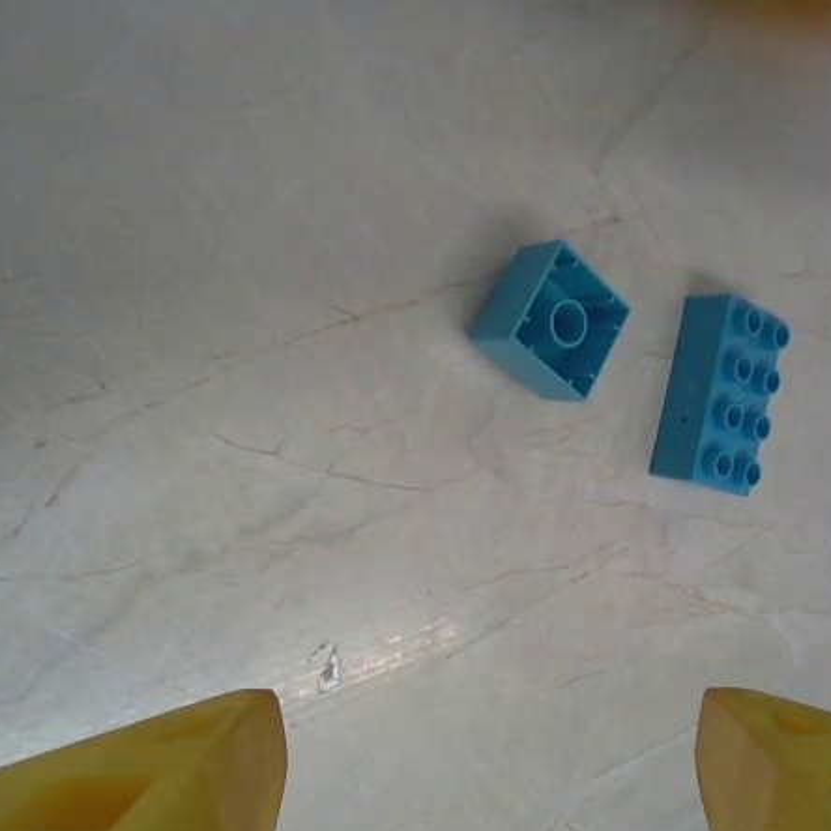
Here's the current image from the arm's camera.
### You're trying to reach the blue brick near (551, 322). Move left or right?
Right.

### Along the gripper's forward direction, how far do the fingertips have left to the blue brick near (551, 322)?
4.8 in.

